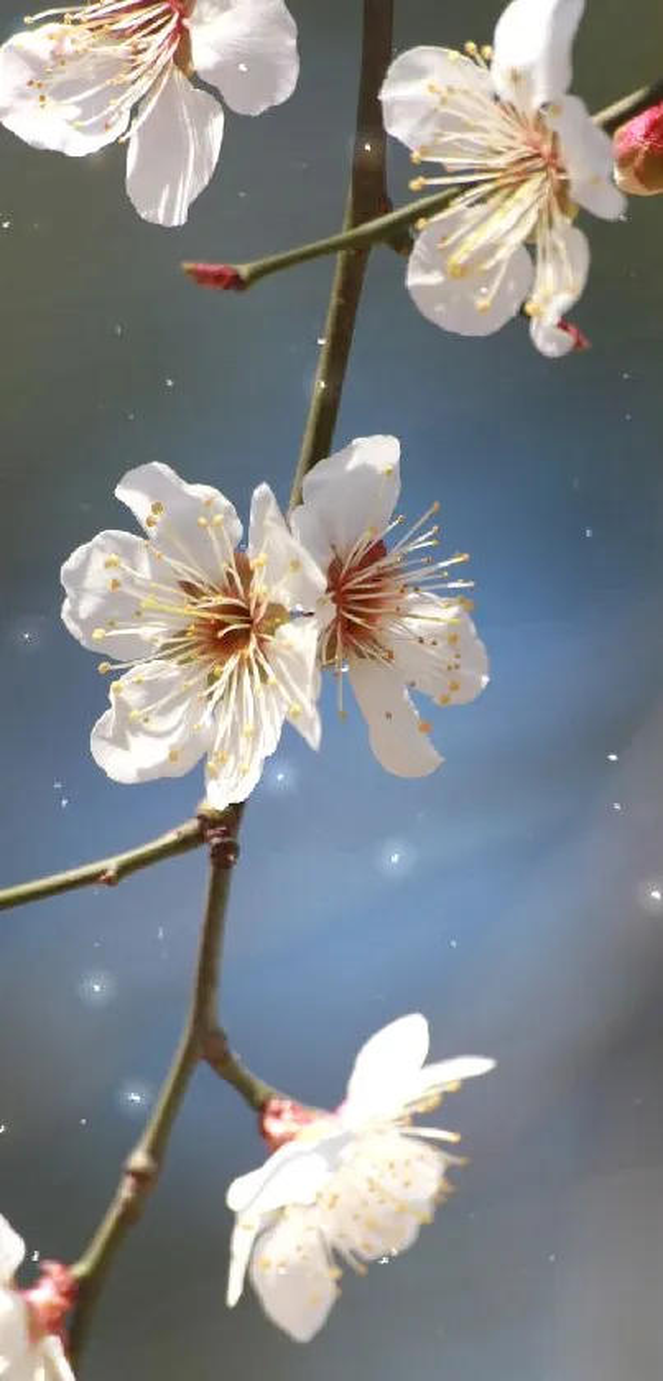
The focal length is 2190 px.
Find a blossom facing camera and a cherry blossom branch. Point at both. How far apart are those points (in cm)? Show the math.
Blossom facing camera: at (196, 636), depth ≈ 16.2 cm
Cherry blossom branch: at (173, 1083), depth ≈ 16.8 cm
Gap across the image ≈ 3.4 cm
Depth gap = 16.8 - 16.2 = 0.6 cm
Distance = sqrt(gap across the image^2 + depth gap^2) = sqrt(3.4^2 + 0.6^2) = 3.5 cm
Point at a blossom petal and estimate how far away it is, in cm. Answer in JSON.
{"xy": [173, 150], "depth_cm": 16.6}
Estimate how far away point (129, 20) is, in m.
0.17
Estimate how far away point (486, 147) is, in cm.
15.2
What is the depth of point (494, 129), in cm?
15.0
